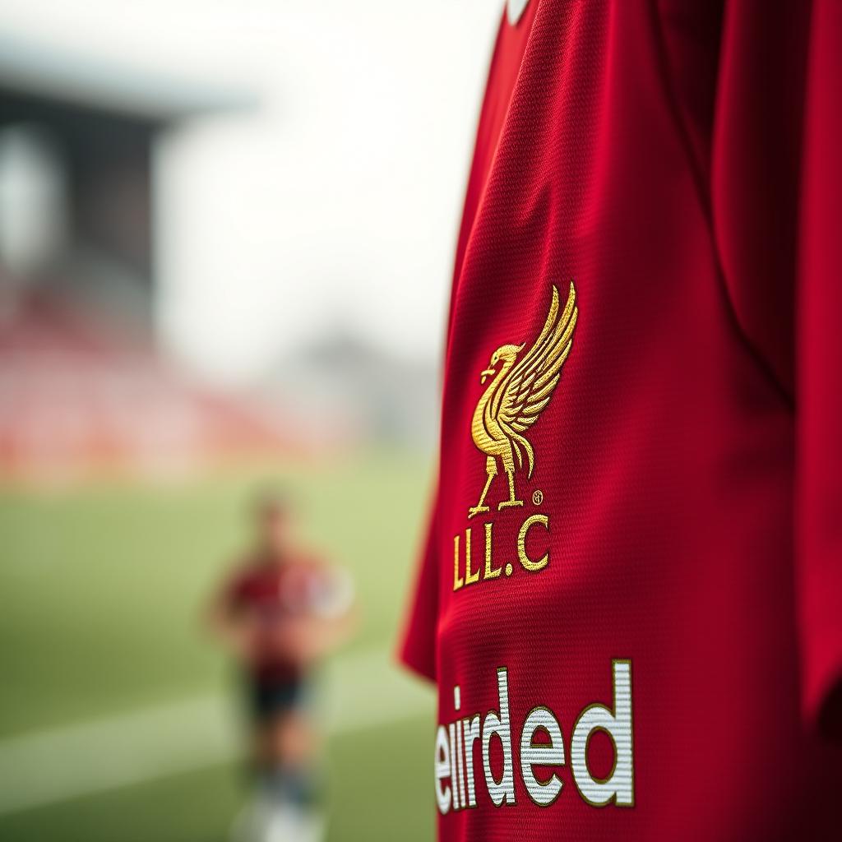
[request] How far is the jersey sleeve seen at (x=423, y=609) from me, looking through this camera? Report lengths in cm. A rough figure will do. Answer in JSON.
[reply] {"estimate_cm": 202}
